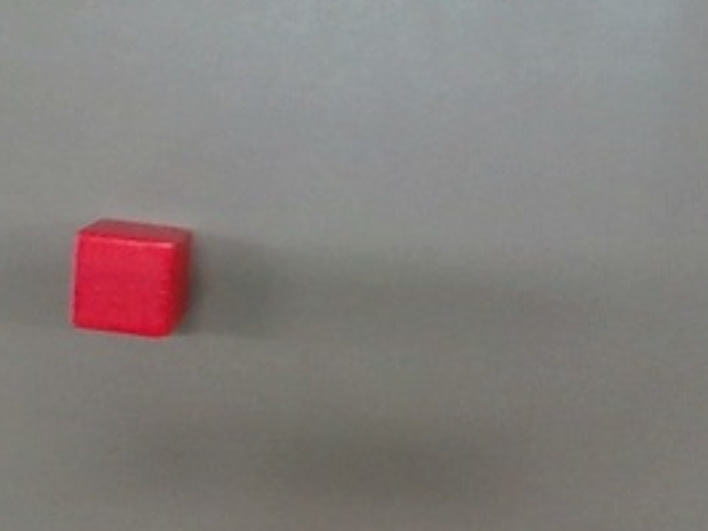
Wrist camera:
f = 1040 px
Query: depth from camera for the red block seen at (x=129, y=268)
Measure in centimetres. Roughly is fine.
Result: About 50 centimetres
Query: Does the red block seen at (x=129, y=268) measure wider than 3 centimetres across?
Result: Yes
